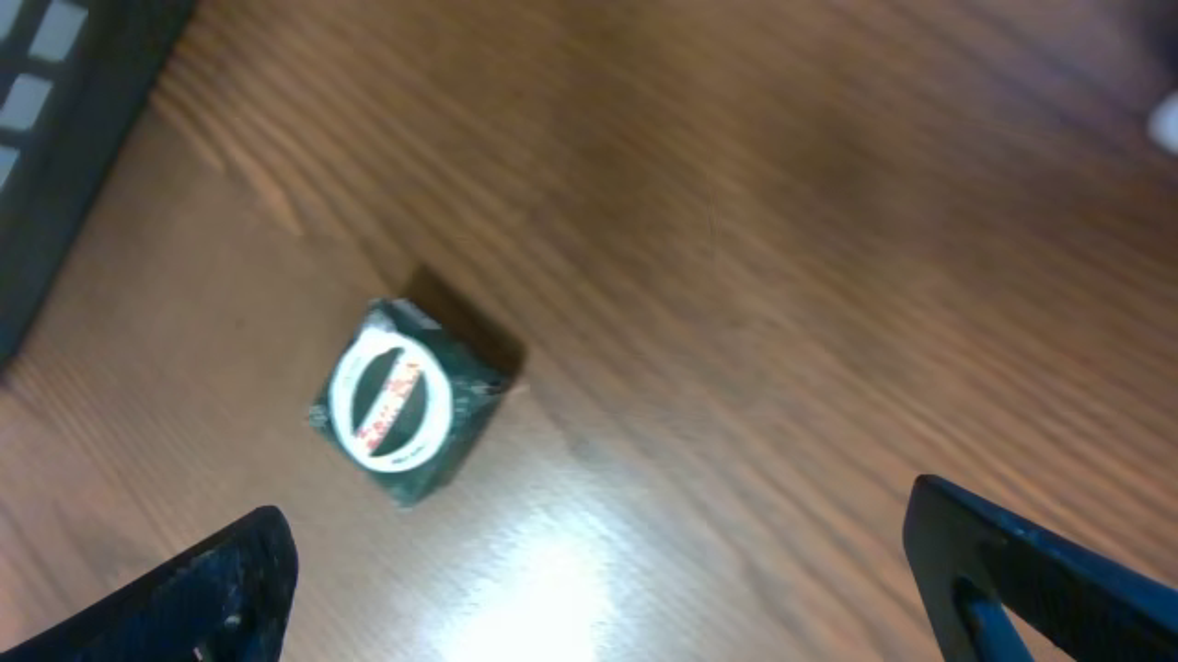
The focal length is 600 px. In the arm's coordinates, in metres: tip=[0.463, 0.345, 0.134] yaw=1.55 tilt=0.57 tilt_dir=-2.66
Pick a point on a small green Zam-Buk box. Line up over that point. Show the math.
Small green Zam-Buk box: pixel (411, 394)
Where the gripper would land: (692, 442)
Gap right in the image: about -0.106 m
Gap up in the image: about 0.018 m
Image right, in the arm's axes = (cos(yaw), sin(yaw)) = (cos(1.55), sin(1.55)) = (0.021, 1.000)
Image up, in the arm's axes = (-sin(yaw), cos(yaw)) = (-1.000, 0.021)
Move = gap right * image right + gap up * image up = -0.106 * (0.021, 1.000) + 0.018 * (-1.000, 0.021) = (-0.020, -0.106) m
Target = tip + move = (0.463, 0.345) + (-0.020, -0.106) = (0.443, 0.239) m
Length of the move = sqrt((-0.020)^2 + (-0.106)^2) = 0.108 m
Lined up already (within 0.02 m)? 0.108 >= 0.02, so no
